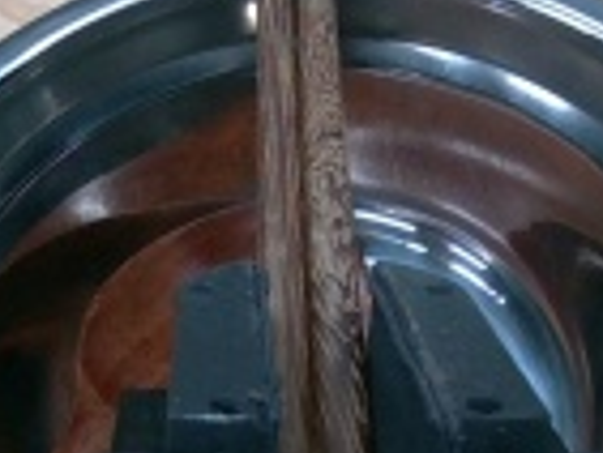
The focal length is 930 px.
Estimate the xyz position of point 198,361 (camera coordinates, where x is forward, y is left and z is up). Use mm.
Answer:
(83, 9, -12)

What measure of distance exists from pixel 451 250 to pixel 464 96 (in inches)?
1.05

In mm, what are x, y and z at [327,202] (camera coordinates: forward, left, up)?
(113, -3, 3)

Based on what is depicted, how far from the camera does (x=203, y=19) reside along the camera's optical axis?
0.159m

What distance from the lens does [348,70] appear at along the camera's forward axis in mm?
160

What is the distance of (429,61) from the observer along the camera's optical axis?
157 millimetres

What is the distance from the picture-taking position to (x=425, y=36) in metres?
0.156

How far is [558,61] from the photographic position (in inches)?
5.85

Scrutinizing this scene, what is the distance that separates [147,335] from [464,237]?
2.29 inches

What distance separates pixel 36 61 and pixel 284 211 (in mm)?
60

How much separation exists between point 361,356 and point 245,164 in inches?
3.14

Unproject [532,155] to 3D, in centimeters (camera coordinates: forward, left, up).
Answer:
(14.5, -3.5, 1.0)

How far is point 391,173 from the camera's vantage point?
164 mm

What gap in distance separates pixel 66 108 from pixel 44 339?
1.54 inches

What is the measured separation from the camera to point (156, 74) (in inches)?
6.32

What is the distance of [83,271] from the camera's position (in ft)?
0.503

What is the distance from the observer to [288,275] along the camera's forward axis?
0.333 feet
